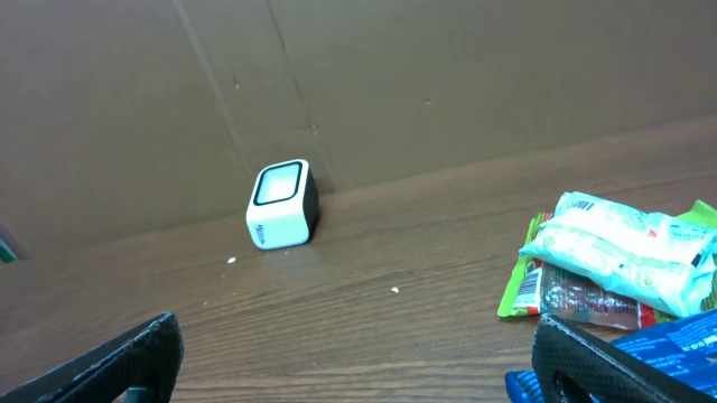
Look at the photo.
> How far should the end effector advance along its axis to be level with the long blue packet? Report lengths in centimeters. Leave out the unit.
7.4
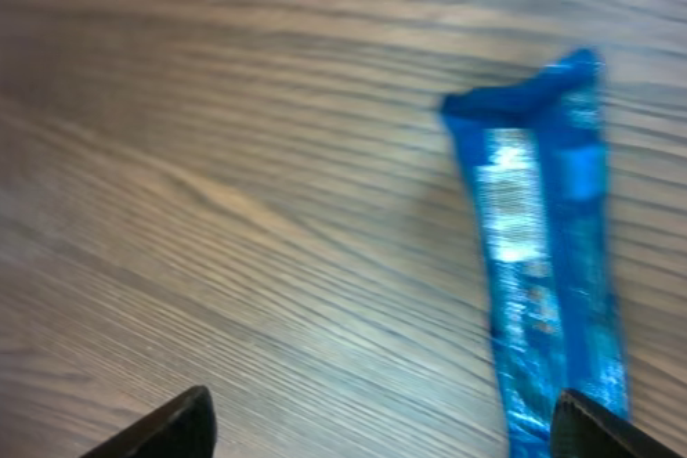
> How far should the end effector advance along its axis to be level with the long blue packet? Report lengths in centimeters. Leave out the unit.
9.4
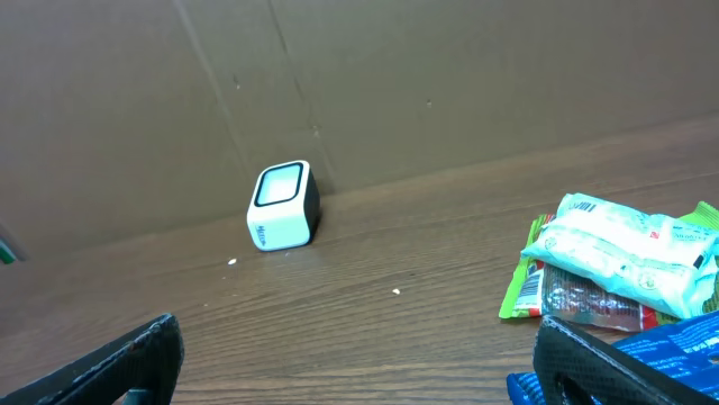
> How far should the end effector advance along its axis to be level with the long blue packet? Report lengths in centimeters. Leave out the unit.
7.4
